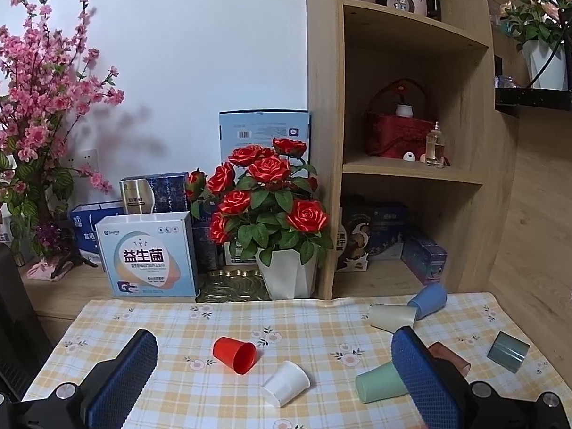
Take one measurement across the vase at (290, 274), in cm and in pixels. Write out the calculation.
Physical span: about 13.0 cm
Endpoints: (262, 274), (314, 274)
Span in the image = 314 - 262 = 52 px
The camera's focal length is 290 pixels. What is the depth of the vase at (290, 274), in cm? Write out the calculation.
Distance from the camera = focal length * physical span / span in the image = 290 * 13.0 / 52 = 72.5 cm
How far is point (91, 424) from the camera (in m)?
0.057
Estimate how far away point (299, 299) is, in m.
0.726
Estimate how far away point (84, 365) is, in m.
0.490
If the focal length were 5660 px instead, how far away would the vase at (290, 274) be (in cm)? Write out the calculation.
Distance from the camera = focal length * physical span / span in the image = 5660 * 13.0 / 52 = 1415.0 cm
